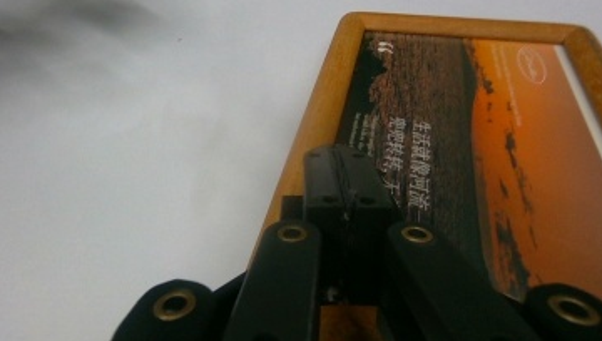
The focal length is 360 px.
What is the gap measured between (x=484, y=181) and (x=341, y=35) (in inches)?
4.23

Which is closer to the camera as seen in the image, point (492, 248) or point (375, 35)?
point (492, 248)

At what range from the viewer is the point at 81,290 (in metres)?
0.157

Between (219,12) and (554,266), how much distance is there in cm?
22.5

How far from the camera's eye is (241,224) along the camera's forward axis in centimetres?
16.5

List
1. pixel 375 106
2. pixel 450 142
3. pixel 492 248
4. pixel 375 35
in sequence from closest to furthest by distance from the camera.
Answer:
pixel 492 248, pixel 450 142, pixel 375 106, pixel 375 35

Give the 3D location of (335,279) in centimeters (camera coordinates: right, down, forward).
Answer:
(0.7, 2.4, 7.9)

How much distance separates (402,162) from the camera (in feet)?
0.433

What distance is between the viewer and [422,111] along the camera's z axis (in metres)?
0.153

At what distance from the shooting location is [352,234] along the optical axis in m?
0.079

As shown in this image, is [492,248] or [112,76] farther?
[112,76]

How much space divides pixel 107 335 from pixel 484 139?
0.556 ft

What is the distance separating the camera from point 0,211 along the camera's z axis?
17.9 centimetres

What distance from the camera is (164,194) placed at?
6.91 inches

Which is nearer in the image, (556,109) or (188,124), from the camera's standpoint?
(556,109)

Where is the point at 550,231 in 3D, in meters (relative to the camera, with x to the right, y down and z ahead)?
(0.075, 0.018, 0.109)

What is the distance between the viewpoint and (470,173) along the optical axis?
0.129 m

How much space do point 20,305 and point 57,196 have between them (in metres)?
0.051

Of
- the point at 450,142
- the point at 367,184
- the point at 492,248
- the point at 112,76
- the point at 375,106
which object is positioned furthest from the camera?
the point at 112,76

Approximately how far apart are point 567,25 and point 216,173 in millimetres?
202

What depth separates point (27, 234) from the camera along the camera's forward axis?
17.2 centimetres

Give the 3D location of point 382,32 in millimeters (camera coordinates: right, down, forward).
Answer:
(43, -72, 189)

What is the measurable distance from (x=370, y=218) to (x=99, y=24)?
0.820 feet
